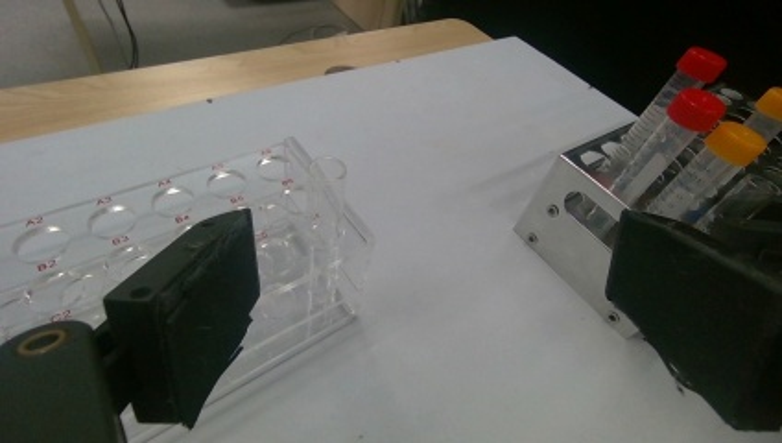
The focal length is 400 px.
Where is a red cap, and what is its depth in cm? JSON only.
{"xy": [696, 109], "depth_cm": 18.3}
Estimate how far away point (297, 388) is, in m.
0.201
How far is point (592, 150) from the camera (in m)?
0.253
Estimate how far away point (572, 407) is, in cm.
21.8
